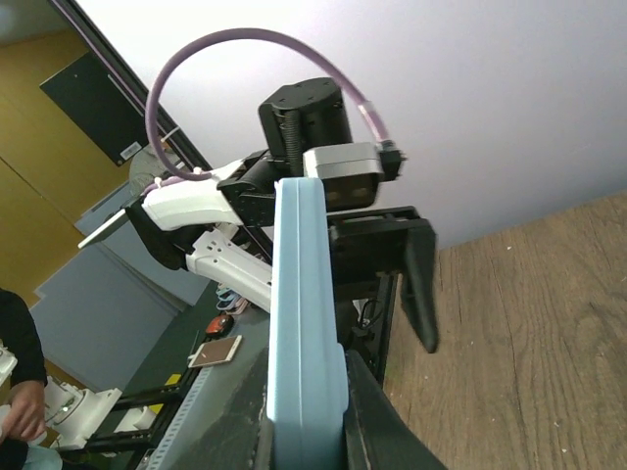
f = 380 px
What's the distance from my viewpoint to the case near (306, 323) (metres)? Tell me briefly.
The case near (306, 323) lies at roughly 0.071 metres from the camera.
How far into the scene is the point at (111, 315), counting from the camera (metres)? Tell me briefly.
The range from the camera to the point at (111, 315) is 3.272 metres.
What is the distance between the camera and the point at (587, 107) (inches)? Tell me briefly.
Along the camera's viewing axis, the point at (587, 107) is 22.8 inches out.
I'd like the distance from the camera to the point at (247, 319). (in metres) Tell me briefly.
Measured from the camera, the point at (247, 319) is 0.966 metres away.
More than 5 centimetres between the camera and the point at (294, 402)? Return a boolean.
True
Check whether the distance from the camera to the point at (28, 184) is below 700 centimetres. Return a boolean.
True
